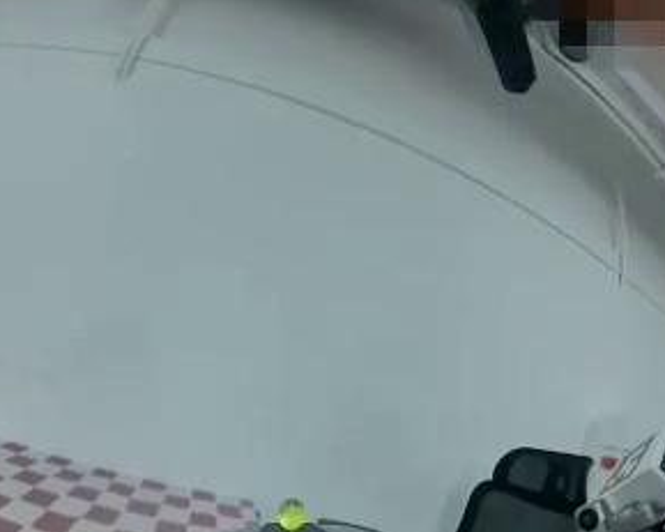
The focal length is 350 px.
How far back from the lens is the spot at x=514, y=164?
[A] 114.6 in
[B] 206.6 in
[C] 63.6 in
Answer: C
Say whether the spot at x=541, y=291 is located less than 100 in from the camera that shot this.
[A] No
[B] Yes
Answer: B
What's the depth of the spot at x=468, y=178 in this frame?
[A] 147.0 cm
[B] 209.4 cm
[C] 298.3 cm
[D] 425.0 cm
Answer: A
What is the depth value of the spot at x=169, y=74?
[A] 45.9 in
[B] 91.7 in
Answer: A
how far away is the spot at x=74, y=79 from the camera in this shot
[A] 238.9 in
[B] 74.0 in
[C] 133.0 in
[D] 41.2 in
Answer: D
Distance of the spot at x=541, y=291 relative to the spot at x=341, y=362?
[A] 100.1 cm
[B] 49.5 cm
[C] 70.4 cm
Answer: A
